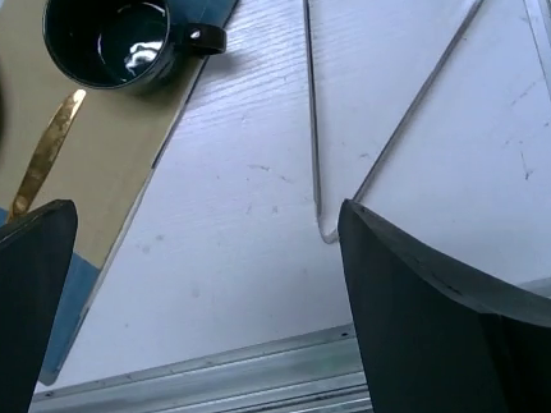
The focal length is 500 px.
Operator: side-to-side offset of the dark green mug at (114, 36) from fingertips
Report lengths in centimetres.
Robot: Left 8.7 cm
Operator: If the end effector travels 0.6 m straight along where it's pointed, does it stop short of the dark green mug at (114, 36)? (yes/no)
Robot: No
